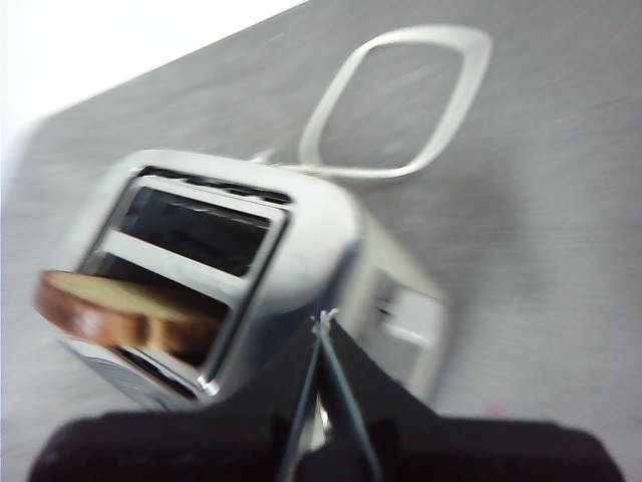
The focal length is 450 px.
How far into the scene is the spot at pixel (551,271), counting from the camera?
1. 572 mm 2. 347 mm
2
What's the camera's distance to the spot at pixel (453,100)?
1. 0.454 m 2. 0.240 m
1
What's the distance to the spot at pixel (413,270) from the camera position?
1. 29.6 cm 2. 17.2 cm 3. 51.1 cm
1
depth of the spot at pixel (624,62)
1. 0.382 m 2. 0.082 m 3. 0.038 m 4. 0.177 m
1
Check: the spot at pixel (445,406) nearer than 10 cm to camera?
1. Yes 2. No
2
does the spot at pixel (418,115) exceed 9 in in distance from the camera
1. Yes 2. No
1
